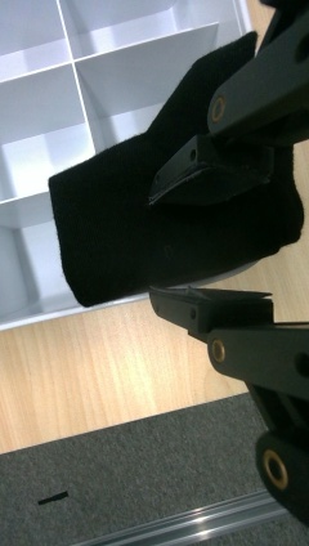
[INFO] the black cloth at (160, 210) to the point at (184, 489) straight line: 98.5cm
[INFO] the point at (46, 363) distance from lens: 19.8cm
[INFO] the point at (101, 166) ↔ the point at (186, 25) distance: 15.0cm
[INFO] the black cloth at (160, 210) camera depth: 9.6cm
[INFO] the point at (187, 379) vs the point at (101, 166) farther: The point at (187, 379)
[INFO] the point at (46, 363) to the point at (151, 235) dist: 14.5cm
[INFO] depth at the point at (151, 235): 10.3cm
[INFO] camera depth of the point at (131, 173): 9.7cm
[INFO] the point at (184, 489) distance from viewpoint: 81.9cm
